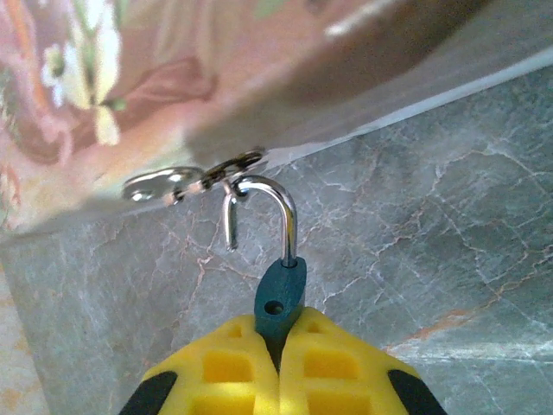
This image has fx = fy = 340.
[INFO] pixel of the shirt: Shirt not visible
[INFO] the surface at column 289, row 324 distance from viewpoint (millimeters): 81
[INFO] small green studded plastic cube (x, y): Not found
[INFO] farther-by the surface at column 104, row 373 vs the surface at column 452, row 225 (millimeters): 204
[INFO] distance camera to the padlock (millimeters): 83
